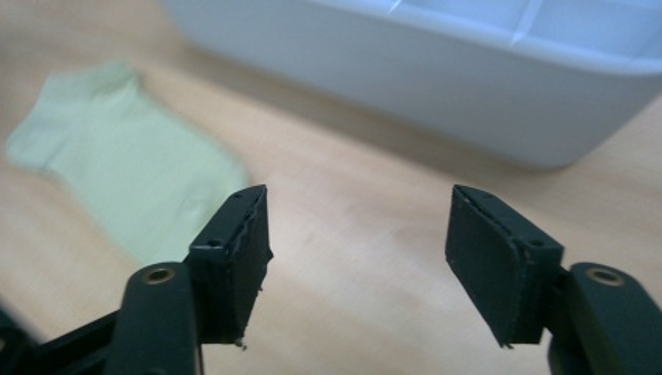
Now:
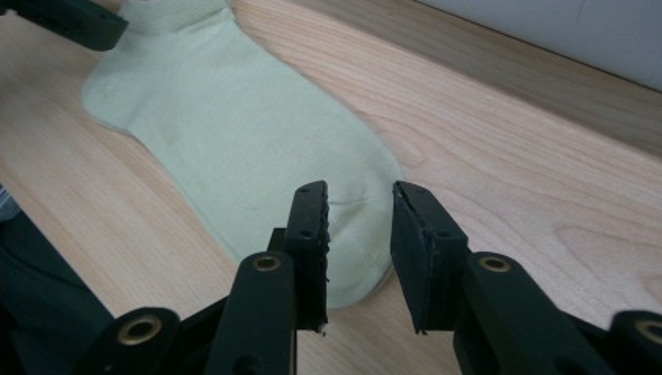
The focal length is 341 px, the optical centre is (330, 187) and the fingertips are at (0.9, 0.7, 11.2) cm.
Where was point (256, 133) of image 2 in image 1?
[152, 163]
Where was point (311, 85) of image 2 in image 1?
[192, 129]
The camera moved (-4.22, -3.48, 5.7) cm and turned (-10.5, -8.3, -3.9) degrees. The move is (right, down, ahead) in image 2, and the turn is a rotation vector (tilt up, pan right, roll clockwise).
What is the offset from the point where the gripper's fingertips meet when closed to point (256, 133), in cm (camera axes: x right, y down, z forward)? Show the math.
Match in image 1: (152, 163)
Lens distortion: small
Without the rotation = (152, 163) rotated by (10.5, 8.3, 3.9) degrees = (210, 92)
Shift in x = 210 - 256 = -46 px
Pixels from centre = 210 - 330 = -120 px
Depth = (focal length * move right - pixels from centre * move ahead) / shift = (341 * (-4.22) - (-120) * 5.7) / (-46) = (-1439.02 - (-684)) / (-46) = -755.02 / (-46) = 16.4 cm
Right of the camera = (x - centre x) * depth / focal length = (256 - 330) * 16.4 / 341 = -3.6 cm
Down from the camera = (y - centre y) * depth / focal length = (133 - 187) * 16.4 / 341 = -2.6 cm
From the fingertips = (right, down, depth) - fingertips = (-3.6, -2.6, 16.4) - (0.9, 0.7, 11.2) = (-4.5, -3.3, 5.2) cm
Is that point where the fingertips would close? no
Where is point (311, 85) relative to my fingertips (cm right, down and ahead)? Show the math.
Match in image 1: (192, 129)
Lens distortion: small
Without the rotation = (192, 129) rotated by (10.5, 8.3, 3.9) degrees = (248, 58)
Shift in x = 248 - 311 = -63 px
Pixels from centre = 248 - 330 = -82 px
Depth = (focal length * move right - pixels from centre * move ahead) / shift = (341 * (-4.22) - (-82) * 5.7) / (-63) = (-1439.02 - (-467.4)) / (-63) = -971.62 / (-63) = 15.4 cm
Right of the camera = (x - centre x) * depth / focal length = (311 - 330) * 15.4 / 341 = -0.9 cm
Down from the camera = (y - centre y) * depth / focal length = (85 - 187) * 15.4 / 341 = -4.6 cm
From the fingertips = (right, down, depth) - fingertips = (-0.9, -4.6, 15.4) - (0.9, 0.7, 11.2) = (-1.8, -5.3, 4.2) cm
Is that point where the fingertips would close? no
